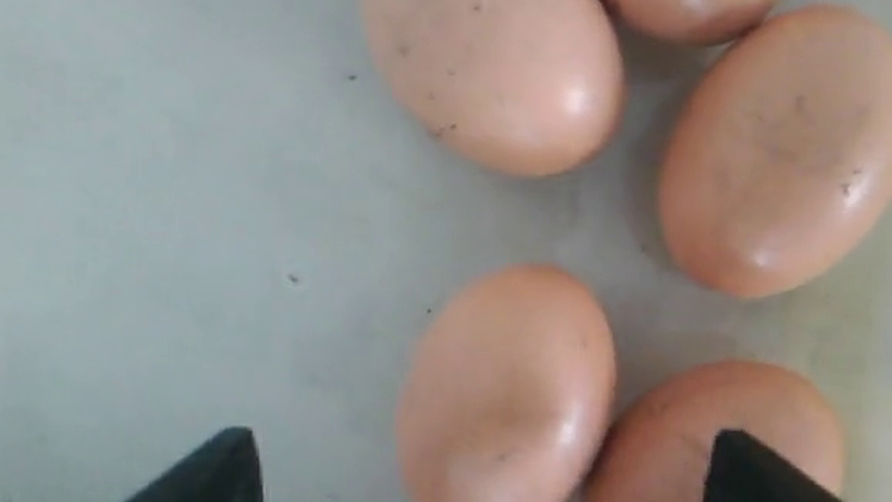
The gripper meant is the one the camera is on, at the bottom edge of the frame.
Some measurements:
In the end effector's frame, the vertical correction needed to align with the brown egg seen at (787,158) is 1.8 in up.
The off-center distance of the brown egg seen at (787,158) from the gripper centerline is 2.1 in right.
